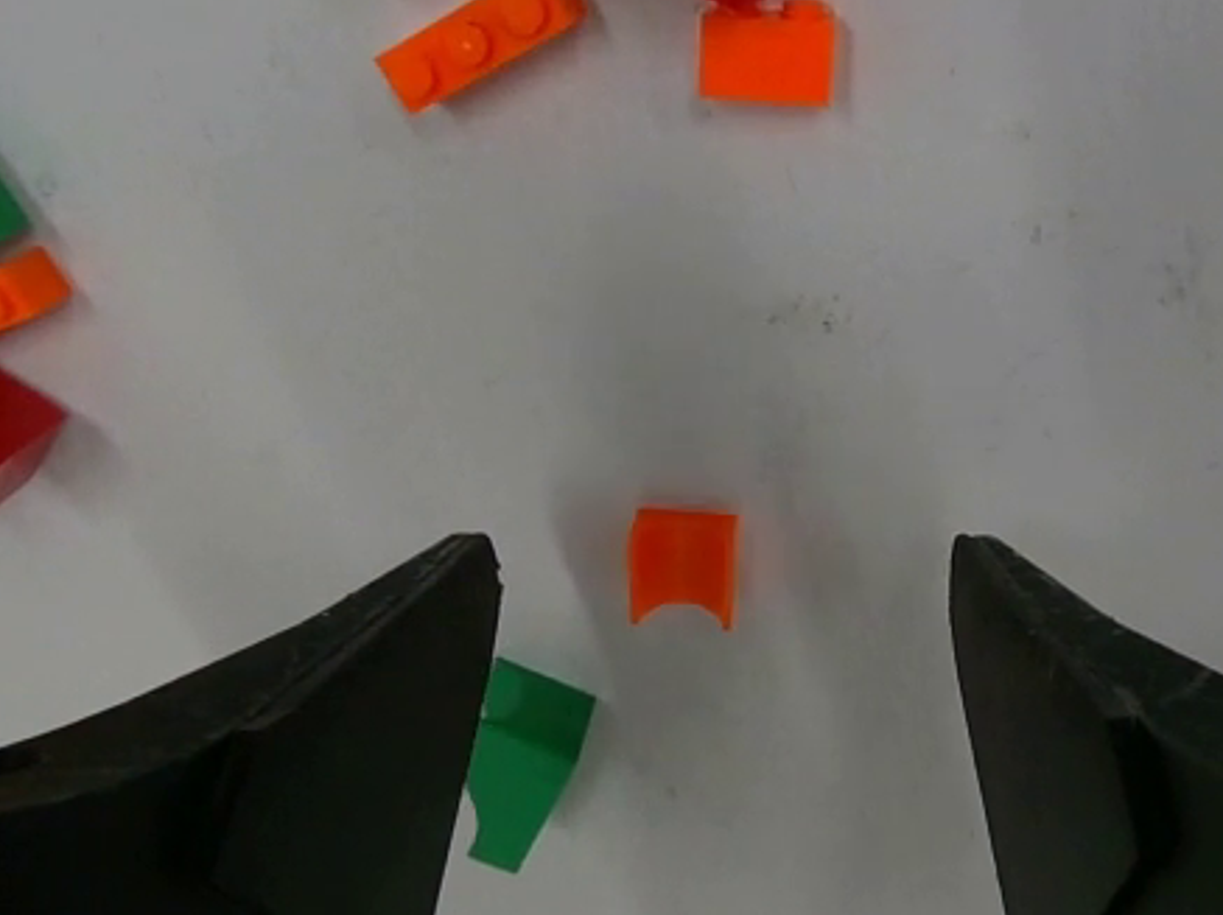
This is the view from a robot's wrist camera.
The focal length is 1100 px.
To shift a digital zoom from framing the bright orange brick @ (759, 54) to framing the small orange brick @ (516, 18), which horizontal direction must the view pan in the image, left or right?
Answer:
left
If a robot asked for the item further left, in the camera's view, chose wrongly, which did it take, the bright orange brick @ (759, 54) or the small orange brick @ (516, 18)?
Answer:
the bright orange brick
